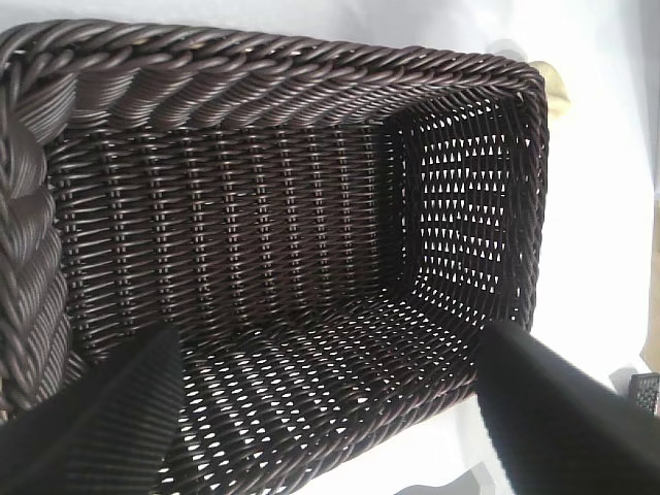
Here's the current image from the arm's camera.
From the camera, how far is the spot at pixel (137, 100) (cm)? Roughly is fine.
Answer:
22
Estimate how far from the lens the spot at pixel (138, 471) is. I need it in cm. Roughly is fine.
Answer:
9
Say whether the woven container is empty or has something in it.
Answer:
The woven container is empty.
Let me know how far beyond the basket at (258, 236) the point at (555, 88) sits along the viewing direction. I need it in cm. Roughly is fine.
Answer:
16
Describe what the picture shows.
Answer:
A dark brown woven basket sits on a white surface, seen from above between two blurry dark gripper fingers, with a small yellowish object partly visible behind its far corner.
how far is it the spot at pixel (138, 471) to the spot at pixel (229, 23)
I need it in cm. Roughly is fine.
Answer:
26
